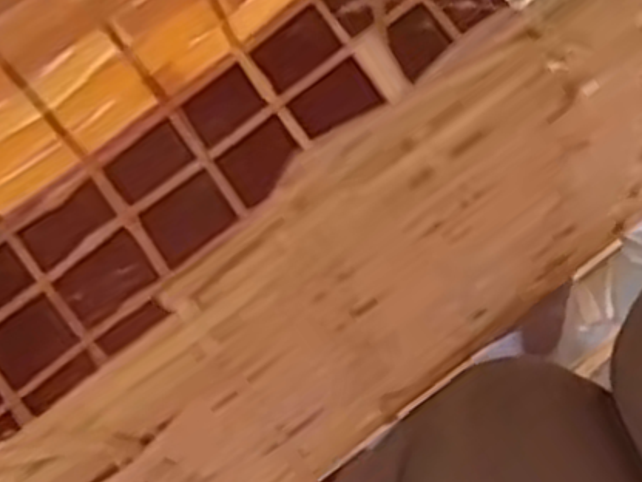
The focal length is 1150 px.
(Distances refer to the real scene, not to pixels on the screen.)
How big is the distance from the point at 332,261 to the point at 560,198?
10.8 centimetres

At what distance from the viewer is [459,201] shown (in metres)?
0.339

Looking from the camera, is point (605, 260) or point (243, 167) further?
point (605, 260)

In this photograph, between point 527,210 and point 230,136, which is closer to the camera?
point 527,210

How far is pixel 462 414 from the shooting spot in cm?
43.6

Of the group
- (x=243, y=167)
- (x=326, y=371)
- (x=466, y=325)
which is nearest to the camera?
(x=326, y=371)

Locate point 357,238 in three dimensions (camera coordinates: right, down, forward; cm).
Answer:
(1.0, 0.0, 31.8)

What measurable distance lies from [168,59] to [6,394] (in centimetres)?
16.0

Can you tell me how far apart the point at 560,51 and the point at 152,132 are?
26.3cm

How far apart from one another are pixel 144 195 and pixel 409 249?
0.705 ft

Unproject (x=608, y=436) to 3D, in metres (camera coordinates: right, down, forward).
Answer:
(0.106, 0.072, 0.413)

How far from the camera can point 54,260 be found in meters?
0.531

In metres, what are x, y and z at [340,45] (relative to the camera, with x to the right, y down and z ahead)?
(0.010, -0.087, 0.539)

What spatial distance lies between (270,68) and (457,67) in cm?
25.4

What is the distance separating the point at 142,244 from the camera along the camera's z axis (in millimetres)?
526

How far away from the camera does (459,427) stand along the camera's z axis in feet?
1.424

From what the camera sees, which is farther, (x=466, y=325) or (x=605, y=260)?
(x=605, y=260)

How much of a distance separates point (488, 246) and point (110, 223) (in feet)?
0.679

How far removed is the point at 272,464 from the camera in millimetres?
412

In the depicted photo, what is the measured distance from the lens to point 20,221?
21.10 inches

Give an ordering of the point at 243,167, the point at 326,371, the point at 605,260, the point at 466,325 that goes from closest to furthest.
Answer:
the point at 326,371 < the point at 466,325 < the point at 243,167 < the point at 605,260

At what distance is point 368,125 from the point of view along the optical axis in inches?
12.12

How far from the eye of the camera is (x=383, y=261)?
0.340 m
